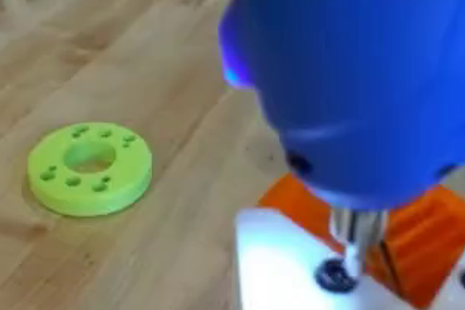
| the green disc width estimate (meters) | 0.085 |
